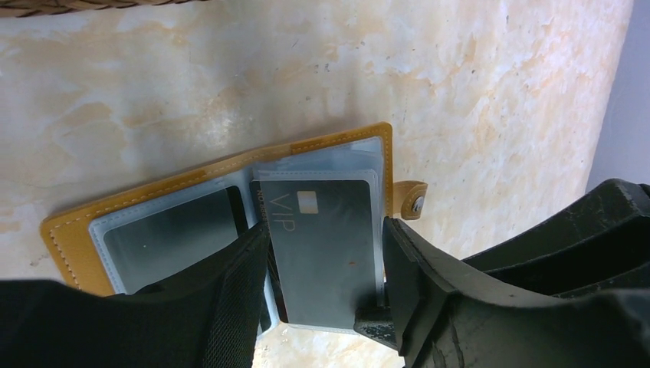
Relative to the camera, pixel (x=22, y=36) sits at a depth of 10 centimeters.
Of pixel (x=336, y=249) and pixel (x=532, y=27), the one in front from the camera's view is pixel (x=336, y=249).
From the look of it, pixel (x=149, y=251) is 13 centimeters from the camera.
